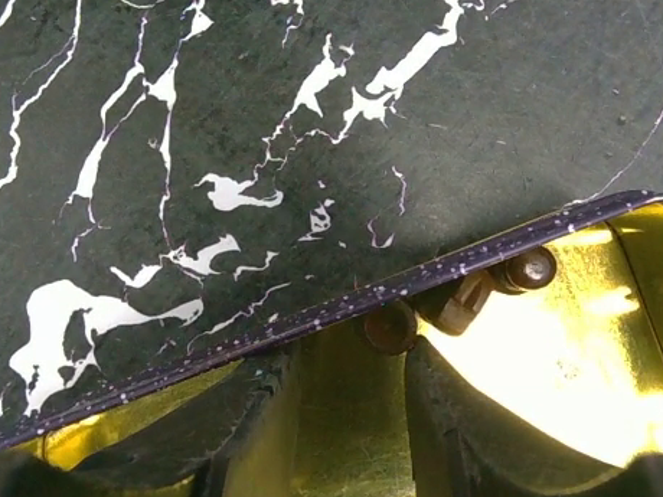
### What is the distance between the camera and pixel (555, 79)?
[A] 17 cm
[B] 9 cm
[A] 17 cm

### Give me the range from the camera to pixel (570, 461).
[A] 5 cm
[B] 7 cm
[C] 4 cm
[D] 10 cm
[B] 7 cm

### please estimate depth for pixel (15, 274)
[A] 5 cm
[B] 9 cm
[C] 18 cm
[C] 18 cm

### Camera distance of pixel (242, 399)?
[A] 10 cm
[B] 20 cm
[A] 10 cm

